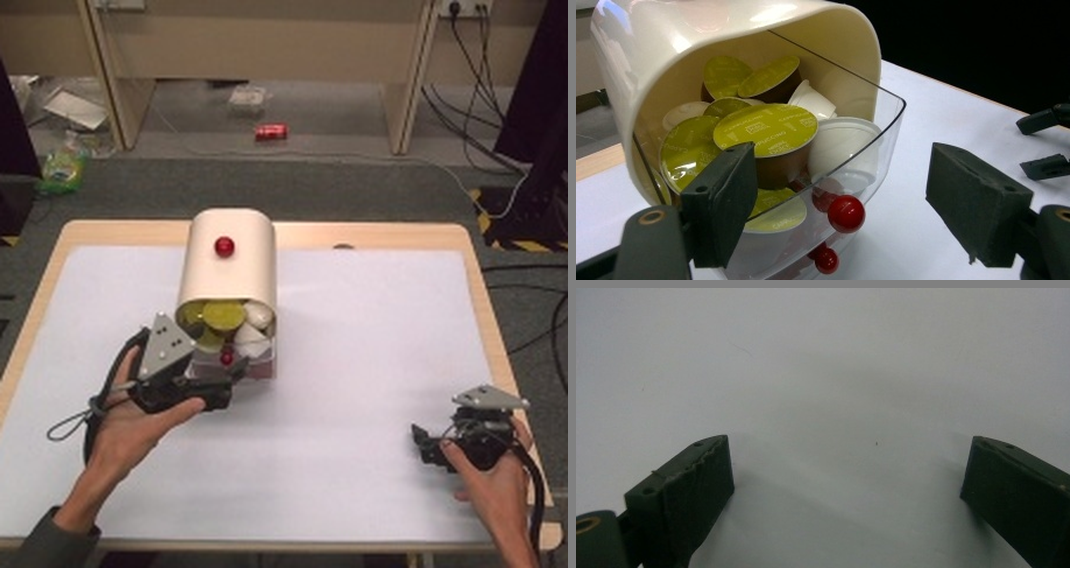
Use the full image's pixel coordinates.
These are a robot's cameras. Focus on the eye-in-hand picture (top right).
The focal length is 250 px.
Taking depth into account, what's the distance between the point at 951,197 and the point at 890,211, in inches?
It comes to 7.7 inches.

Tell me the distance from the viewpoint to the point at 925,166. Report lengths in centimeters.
That's 31.8 centimeters.

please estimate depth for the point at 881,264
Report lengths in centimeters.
I'd say 23.0 centimeters.

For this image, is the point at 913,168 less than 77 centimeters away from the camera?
yes

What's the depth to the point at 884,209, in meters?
The point at 884,209 sits about 0.273 meters away.

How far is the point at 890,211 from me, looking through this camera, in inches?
Somewhere near 10.7 inches.

